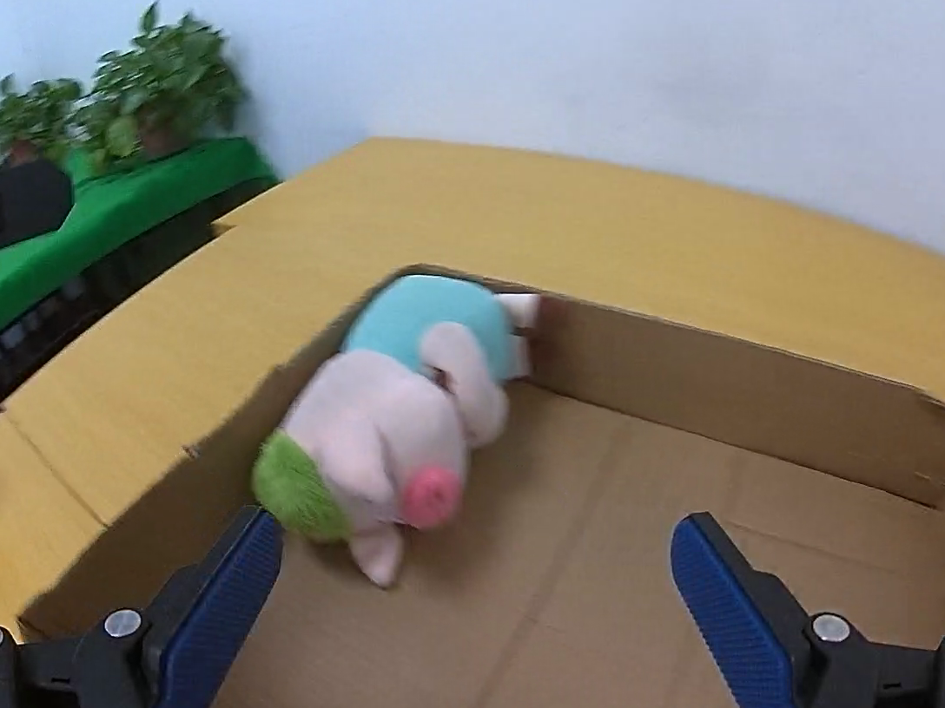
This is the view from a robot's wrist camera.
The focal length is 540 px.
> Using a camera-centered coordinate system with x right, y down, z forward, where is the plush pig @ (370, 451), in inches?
(-1.8, 1.7, 9.7)
